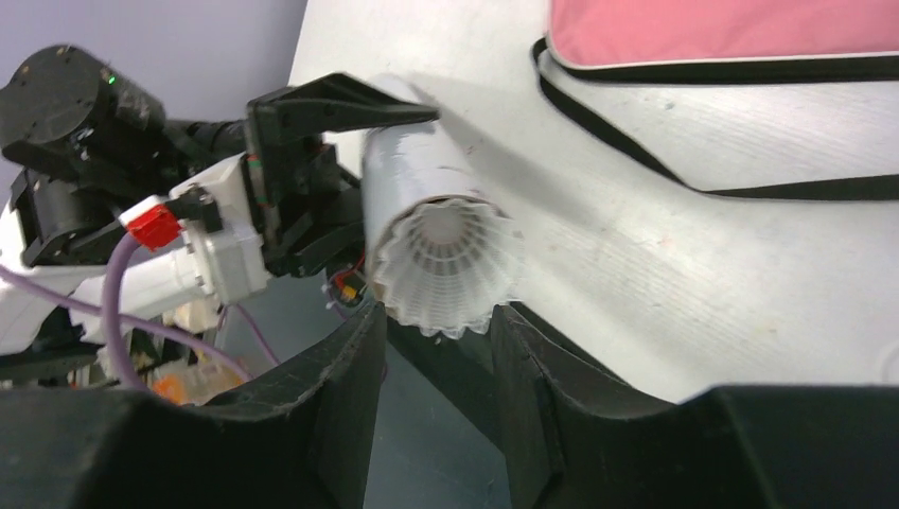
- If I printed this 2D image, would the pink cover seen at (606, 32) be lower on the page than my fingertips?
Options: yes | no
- no
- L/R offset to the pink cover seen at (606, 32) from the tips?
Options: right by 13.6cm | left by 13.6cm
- right by 13.6cm
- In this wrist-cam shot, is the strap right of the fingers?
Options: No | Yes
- Yes
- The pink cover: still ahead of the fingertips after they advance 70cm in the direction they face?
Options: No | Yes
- No
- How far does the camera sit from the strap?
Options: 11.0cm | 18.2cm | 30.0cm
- 30.0cm
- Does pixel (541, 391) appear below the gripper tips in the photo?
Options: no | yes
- yes
